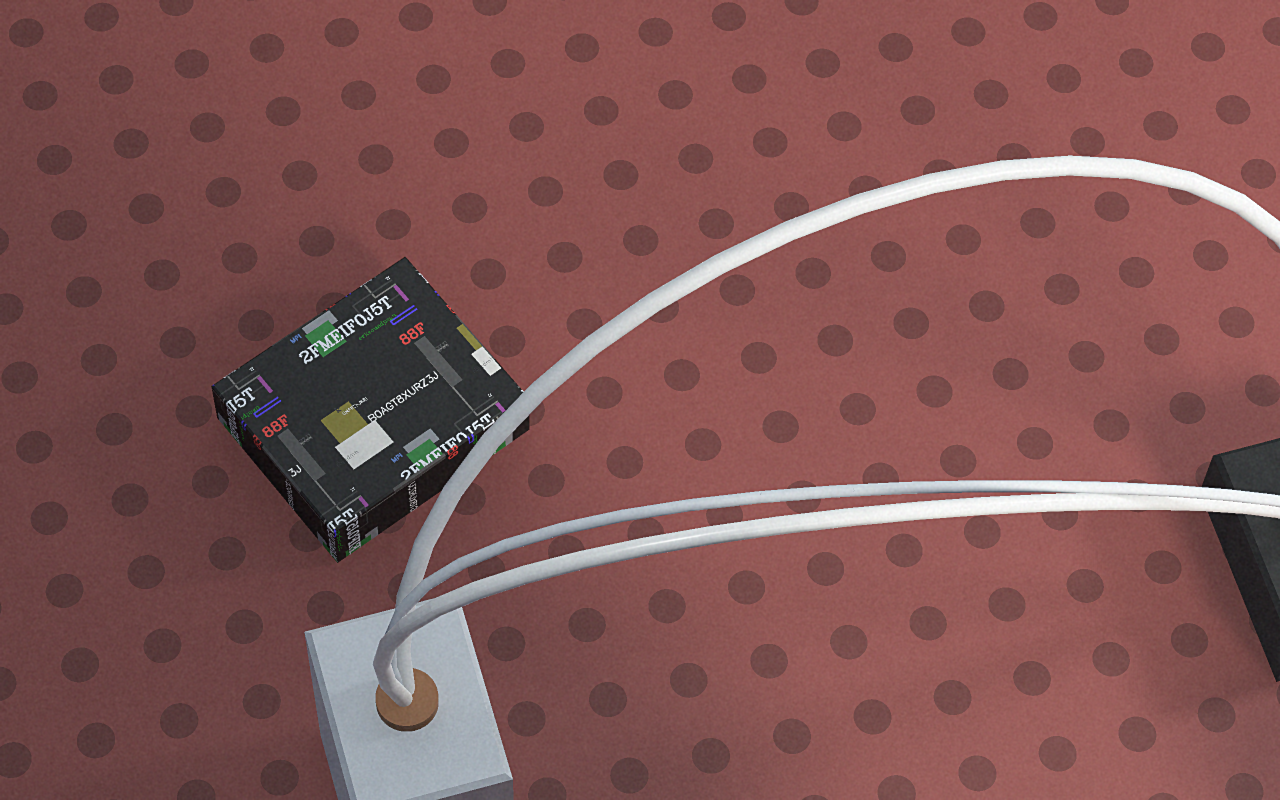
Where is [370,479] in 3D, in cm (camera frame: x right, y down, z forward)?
(-9.7, 2.8, 128.0)

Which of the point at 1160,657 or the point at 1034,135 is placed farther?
the point at 1034,135

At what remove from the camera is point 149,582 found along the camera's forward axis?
1.289m

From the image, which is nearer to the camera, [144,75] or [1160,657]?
[1160,657]

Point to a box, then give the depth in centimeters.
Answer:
(367, 407), 129.3 centimeters

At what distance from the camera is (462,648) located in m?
1.176

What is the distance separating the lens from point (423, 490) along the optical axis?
129.6 centimetres

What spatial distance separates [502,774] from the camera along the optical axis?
1.157 m

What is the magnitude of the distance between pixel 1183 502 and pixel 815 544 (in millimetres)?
181

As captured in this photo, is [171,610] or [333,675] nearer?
[333,675]

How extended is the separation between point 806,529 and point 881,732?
0.678 feet

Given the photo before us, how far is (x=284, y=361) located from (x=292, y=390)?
0.012 m

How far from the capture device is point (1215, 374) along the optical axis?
1337 mm

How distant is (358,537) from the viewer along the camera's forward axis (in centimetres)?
128.9

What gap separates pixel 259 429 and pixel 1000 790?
0.295 metres

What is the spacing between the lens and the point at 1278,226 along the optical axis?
115.4 centimetres

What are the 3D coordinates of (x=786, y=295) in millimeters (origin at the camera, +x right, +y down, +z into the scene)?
(55, -39, 1349)

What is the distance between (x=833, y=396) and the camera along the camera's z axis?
1.330 metres
